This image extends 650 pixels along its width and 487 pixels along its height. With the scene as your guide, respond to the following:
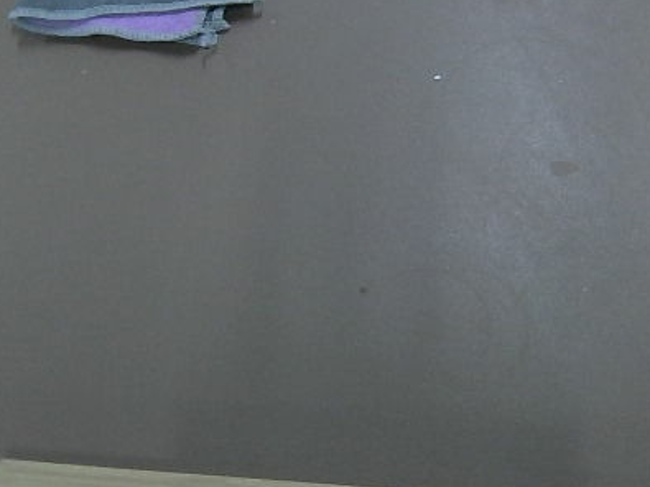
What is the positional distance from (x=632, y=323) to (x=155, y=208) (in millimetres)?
230

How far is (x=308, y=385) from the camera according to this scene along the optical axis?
33.1 centimetres

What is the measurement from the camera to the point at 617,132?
0.361m

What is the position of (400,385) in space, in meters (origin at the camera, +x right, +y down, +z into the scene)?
(0.033, 0.061, 0.325)

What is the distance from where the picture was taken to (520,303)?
13.08 inches

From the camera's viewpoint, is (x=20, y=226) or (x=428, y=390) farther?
(x=20, y=226)

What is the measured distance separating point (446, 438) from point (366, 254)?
0.093 m

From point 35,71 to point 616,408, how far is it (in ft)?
1.129

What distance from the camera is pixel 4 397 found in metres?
0.350

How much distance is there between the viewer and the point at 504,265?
1.119 feet

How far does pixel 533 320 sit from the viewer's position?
32.8cm

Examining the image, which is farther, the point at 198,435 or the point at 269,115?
the point at 269,115

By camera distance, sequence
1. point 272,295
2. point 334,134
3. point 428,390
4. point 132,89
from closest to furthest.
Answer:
1. point 428,390
2. point 272,295
3. point 334,134
4. point 132,89

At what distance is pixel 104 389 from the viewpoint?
13.57 inches

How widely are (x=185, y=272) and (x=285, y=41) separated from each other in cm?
13.9

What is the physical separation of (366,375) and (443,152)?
11.8 centimetres

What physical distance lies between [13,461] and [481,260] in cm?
21.5

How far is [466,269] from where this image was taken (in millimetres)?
343

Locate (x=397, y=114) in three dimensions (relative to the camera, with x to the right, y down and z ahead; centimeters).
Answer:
(3.7, -6.5, 38.4)

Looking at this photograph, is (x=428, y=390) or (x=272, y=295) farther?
(x=272, y=295)

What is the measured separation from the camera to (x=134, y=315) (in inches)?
14.11

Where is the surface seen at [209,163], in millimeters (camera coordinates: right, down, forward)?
(-57, -40, 388)

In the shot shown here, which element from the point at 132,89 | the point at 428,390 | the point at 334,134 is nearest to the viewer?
the point at 428,390
